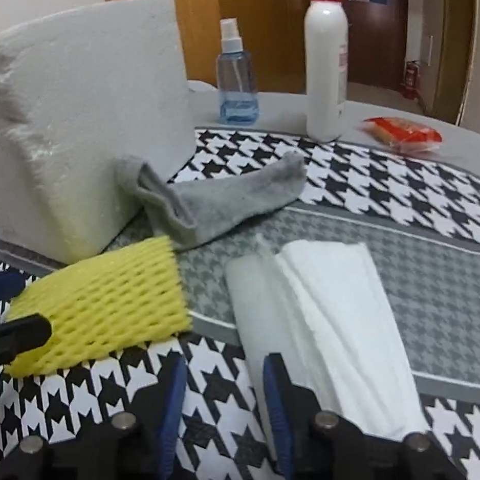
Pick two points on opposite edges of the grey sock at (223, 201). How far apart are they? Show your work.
True span: about 10.9 cm
Opposite edges: (143, 204), (296, 199)
Span in pixels = sqrt((296 - 143)^2 + (204 - 199)^2) = 153 px
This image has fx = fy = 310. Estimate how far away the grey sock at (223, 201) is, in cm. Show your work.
Distance from the camera = focal length * true span / span in pixels = 310 * 10.9 / 153 = 22.1 cm
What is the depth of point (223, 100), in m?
0.318
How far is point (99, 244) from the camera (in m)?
0.202
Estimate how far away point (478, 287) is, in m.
0.153
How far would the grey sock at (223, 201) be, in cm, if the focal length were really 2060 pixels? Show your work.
Distance from the camera = focal length * true span / span in pixels = 2060 * 10.9 / 153 = 146.8 cm
